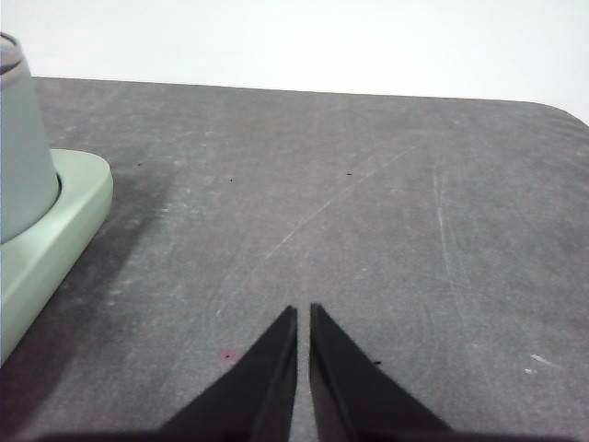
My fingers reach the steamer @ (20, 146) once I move 15.9 centimeters to the left, 2.5 centimeters up and 13.0 centimeters forward.
